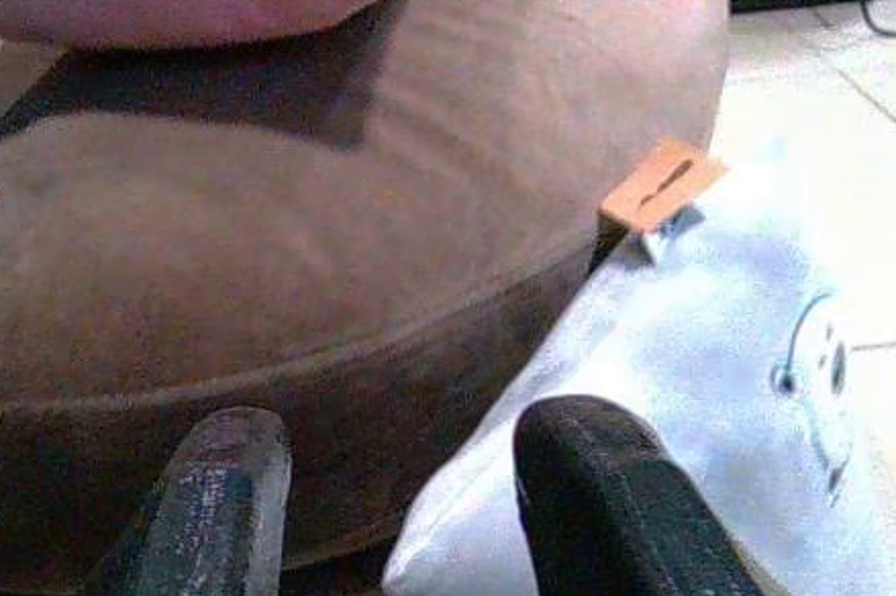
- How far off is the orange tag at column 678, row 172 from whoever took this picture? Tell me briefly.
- 14.8 inches, roughly.
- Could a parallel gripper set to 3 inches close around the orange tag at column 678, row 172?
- Yes.
